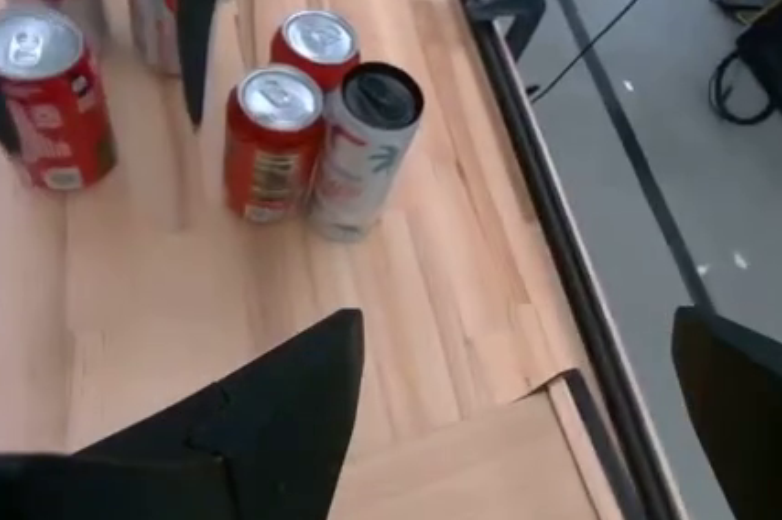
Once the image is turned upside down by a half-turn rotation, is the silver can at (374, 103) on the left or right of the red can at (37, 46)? left
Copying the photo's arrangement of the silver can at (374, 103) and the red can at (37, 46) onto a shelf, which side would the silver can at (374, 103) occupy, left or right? right
